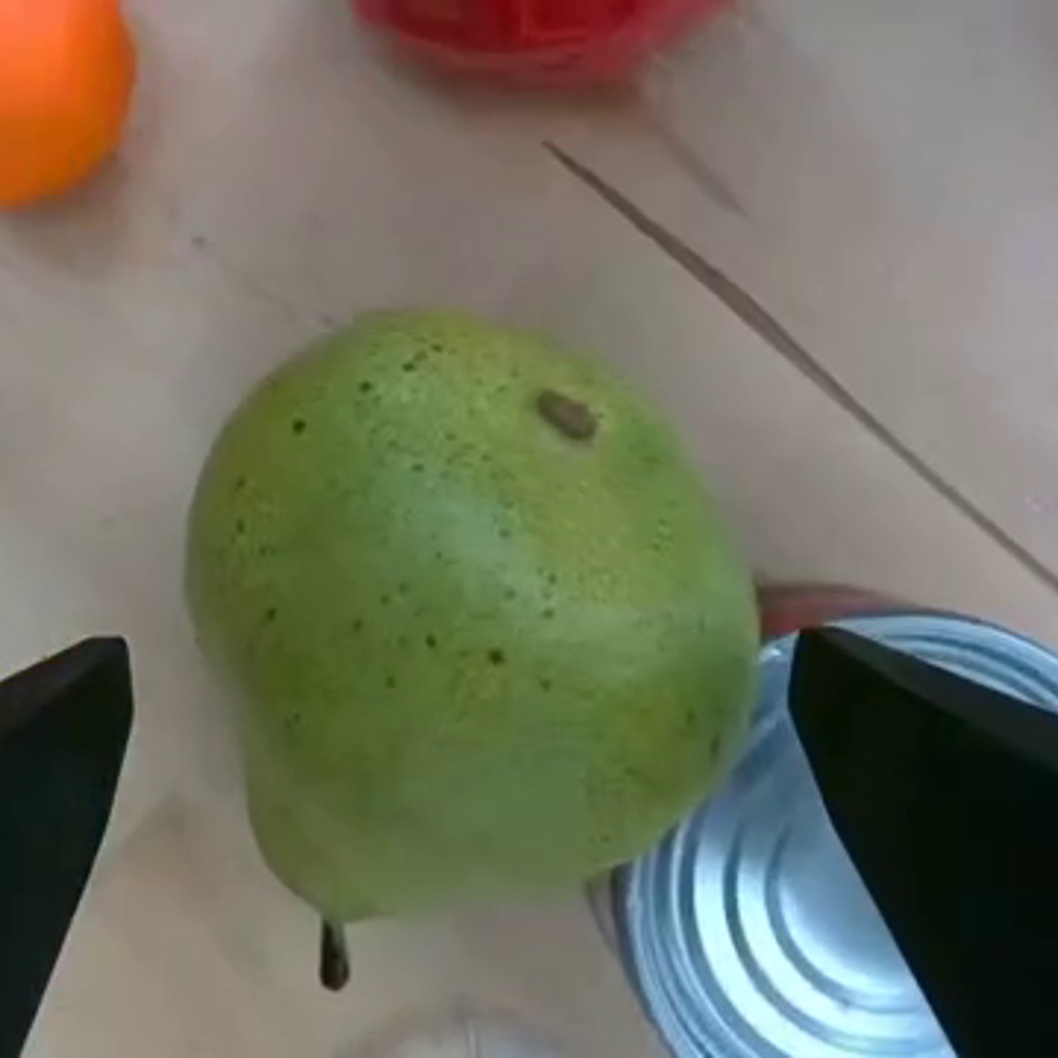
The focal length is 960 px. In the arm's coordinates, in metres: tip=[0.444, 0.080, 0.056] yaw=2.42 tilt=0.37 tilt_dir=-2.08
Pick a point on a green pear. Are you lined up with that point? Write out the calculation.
Green pear: pixel (459, 621)
Spot straight below the gripper: (486, 690)
Offset right in the image: about -0.004 m
Offset up in the image: about 0.009 m
Image right, in the arm's axes = (cos(yaw), sin(yaw)) = (cos(2.42), sin(2.42)) = (-0.751, 0.661)
Image up, in the arm's axes = (-sin(yaw), cos(yaw)) = (-0.661, -0.751)
Move = offset right * image right + offset up * image up = -0.004 * (-0.751, 0.661) + 0.009 * (-0.661, -0.751) = (-0.003, -0.009) m
Target = tip + move = (0.444, 0.080) + (-0.003, -0.009) = (0.441, 0.071) m
Distance to move = sqrt((-0.003)^2 + (-0.009)^2) = 0.009 m
Lined up (within 0.02 m)? 0.009 < 0.02, so yes
